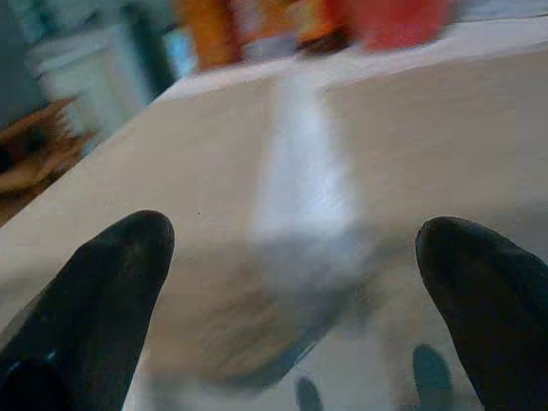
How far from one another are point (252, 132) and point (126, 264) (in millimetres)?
235

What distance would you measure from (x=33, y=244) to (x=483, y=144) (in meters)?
0.248

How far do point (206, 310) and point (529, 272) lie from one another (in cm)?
15.4

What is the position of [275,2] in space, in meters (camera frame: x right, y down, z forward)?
(0.002, -0.265, 0.517)

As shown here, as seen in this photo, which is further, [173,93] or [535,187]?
[173,93]

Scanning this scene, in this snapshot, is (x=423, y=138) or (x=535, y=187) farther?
(x=423, y=138)

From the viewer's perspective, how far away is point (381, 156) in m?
0.218

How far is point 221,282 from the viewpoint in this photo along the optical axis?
0.617 ft

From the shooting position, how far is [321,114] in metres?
0.304

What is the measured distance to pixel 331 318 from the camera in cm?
20.4

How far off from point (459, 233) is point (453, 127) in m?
0.163

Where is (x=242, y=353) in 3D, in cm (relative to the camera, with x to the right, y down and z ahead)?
(-1.7, 7.8, 21.2)

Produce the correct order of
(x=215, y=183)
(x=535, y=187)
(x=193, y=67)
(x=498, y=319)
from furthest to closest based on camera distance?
1. (x=193, y=67)
2. (x=215, y=183)
3. (x=535, y=187)
4. (x=498, y=319)

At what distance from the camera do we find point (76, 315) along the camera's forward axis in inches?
2.41

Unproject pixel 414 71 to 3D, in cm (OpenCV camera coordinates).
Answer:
(12.1, -11.6, 34.7)

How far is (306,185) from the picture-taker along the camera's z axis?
0.208m

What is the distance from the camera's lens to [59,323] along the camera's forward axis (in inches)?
2.35

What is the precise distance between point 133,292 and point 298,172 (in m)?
0.153

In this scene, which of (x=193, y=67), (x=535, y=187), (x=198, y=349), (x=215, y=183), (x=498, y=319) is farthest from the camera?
(x=193, y=67)

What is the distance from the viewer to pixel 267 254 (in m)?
0.179

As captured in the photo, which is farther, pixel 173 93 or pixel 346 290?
pixel 173 93

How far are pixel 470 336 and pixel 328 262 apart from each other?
97 mm

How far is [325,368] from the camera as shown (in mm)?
230
